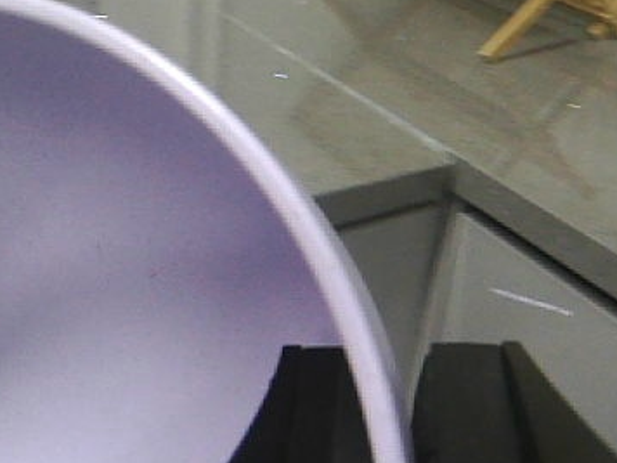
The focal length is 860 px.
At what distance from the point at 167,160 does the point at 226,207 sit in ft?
0.035

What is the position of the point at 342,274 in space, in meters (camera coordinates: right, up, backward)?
(0.004, -0.005, -0.096)

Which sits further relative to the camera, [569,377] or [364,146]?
[364,146]

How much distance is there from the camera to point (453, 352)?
111mm

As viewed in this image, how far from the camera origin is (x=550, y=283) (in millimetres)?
772

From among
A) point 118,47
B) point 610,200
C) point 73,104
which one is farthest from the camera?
point 610,200

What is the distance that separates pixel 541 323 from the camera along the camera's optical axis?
2.590ft

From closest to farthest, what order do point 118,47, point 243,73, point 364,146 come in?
point 118,47 < point 364,146 < point 243,73

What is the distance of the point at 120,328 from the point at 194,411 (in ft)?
0.061

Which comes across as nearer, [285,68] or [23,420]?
[23,420]

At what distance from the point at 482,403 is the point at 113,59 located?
0.201ft

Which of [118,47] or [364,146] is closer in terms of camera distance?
[118,47]

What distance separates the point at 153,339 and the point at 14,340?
2.5 cm

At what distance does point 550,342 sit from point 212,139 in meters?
0.718

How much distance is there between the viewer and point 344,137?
85.3 centimetres

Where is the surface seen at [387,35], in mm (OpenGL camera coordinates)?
(106, 265, -1139)

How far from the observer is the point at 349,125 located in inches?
34.72

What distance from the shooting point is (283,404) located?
97mm

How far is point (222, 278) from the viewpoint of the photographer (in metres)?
0.137

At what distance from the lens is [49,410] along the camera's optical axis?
0.504ft

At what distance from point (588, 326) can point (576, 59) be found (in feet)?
1.634

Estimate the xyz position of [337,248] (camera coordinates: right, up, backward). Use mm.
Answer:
(3, -2, -97)

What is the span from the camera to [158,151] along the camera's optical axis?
12.6cm
